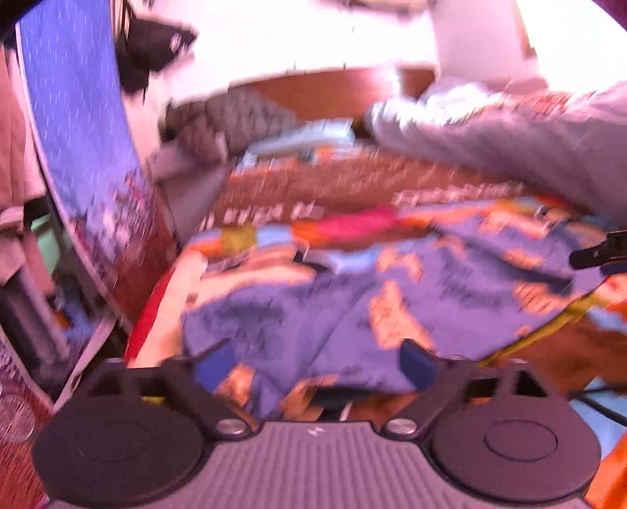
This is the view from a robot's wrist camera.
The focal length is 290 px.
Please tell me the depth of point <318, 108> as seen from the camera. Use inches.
Approx. 66.5 in.
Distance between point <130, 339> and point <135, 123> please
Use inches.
Approx. 53.6 in.
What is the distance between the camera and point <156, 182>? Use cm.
Approx. 133.4 cm.
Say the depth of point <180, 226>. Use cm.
Approx. 151.8 cm.
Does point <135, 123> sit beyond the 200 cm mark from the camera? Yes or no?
No.
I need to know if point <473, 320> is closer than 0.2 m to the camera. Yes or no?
No.
